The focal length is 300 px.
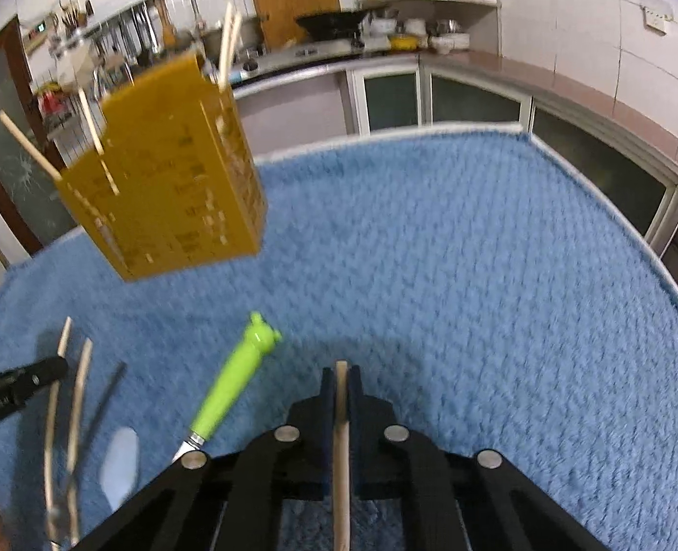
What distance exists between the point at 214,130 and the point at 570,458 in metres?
0.285

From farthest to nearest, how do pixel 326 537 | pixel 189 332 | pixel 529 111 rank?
1. pixel 529 111
2. pixel 189 332
3. pixel 326 537

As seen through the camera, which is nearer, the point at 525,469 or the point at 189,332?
the point at 525,469

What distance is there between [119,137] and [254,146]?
2.998 ft

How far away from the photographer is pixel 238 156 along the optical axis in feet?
0.693

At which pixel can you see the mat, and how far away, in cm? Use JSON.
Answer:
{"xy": [485, 269], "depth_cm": 19.9}

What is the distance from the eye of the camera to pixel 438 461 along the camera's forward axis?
5.8 centimetres

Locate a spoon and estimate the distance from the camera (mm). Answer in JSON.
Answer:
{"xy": [120, 460], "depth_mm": 128}

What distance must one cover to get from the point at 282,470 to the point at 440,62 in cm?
123.5

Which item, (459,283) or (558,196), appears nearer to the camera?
(459,283)

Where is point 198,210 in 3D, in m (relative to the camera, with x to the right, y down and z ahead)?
(-0.102, -0.049, 0.202)

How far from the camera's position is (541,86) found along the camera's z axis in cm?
58.3

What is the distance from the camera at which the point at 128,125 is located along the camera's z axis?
0.200m

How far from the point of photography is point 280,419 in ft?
0.485

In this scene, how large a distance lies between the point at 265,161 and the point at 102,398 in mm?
310

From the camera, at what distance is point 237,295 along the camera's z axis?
21.3 cm

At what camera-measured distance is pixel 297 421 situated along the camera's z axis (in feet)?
0.258

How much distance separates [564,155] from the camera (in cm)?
64.3

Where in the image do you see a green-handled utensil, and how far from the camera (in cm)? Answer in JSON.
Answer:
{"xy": [235, 381], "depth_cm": 15.5}

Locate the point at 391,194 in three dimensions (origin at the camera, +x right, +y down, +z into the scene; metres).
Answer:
(0.049, -0.076, 0.272)
